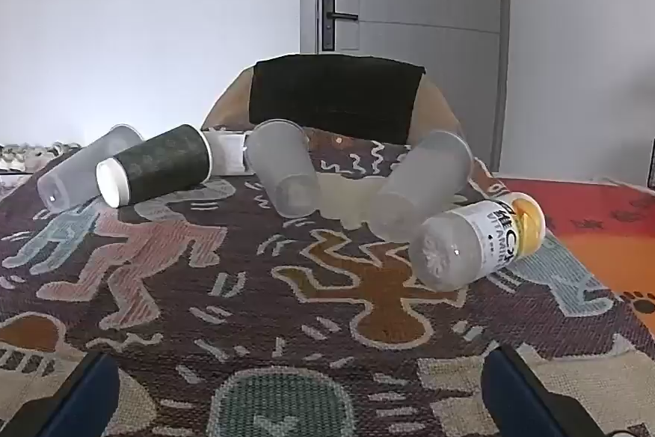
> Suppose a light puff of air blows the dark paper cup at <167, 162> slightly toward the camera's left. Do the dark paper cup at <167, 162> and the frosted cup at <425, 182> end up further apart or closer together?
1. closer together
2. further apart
2.
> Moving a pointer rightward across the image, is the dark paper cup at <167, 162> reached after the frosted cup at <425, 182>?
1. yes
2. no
2.
